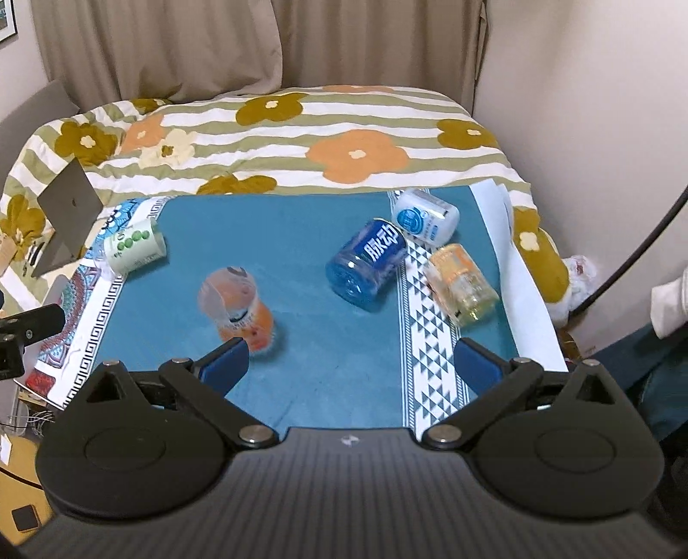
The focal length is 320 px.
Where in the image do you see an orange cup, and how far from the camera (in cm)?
[236,305], 27.3 cm

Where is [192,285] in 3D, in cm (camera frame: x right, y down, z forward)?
(-20.7, 2.5, 39.1)

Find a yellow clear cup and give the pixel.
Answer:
(462, 284)

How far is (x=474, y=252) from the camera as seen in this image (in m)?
0.422

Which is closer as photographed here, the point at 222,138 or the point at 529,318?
the point at 529,318

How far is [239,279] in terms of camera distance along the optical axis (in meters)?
0.290

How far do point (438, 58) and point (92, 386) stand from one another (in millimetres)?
1627

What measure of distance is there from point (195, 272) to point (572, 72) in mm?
1052

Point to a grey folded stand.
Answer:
[64,219]

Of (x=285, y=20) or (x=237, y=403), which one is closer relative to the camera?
(x=237, y=403)

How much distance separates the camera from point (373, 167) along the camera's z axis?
856 mm

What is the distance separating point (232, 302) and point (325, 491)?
0.831ft

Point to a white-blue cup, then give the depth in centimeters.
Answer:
(425, 219), 39.6 centimeters

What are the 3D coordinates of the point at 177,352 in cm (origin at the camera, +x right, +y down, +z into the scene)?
(-20.2, 10.1, 33.2)

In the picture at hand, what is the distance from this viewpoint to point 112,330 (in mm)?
343

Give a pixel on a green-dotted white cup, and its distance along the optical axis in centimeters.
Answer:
[133, 247], 36.9 centimeters

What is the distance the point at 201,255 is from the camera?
42.3cm

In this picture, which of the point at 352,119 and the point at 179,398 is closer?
the point at 179,398

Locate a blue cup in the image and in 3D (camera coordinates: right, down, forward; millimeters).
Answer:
[370, 266], at (23, 0, 337)

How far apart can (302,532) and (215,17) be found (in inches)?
61.06

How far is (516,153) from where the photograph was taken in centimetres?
103.1

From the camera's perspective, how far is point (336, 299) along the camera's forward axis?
379 millimetres

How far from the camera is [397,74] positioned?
1317mm
